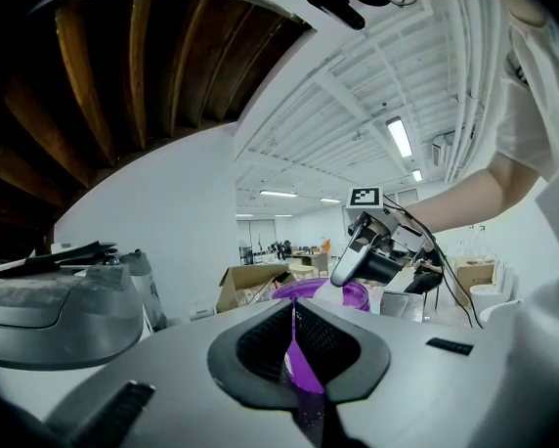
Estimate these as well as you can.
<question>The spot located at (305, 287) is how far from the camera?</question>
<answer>31 cm</answer>
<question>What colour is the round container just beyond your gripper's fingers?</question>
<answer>Bright purple</answer>
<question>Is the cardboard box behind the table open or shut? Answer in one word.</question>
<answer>Open</answer>
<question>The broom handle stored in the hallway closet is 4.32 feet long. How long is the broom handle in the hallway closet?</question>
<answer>4.32 feet</answer>
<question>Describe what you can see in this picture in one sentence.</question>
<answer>A wide-angle view past my dark gripper fingers shows a pale table with a round container on it, another hand-held gripper with a square marker at the end of a person's arm, and a white-walled workshop behind.</answer>
